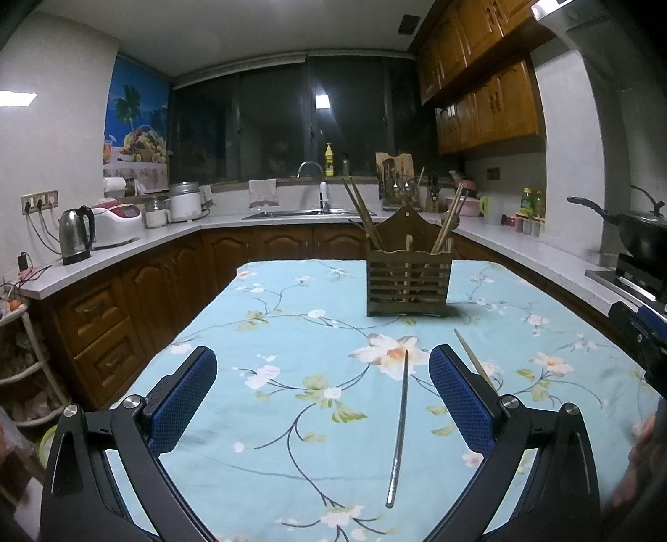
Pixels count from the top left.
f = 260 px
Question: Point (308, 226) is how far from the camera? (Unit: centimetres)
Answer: roughly 144.4cm

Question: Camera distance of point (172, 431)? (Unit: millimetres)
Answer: roughly 61mm

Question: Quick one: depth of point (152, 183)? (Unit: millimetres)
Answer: roughly 1734mm

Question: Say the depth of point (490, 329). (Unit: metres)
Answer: roughly 0.370m

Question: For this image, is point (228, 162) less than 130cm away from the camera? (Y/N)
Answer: N

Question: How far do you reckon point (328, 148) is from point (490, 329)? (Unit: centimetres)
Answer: roughly 178.7cm

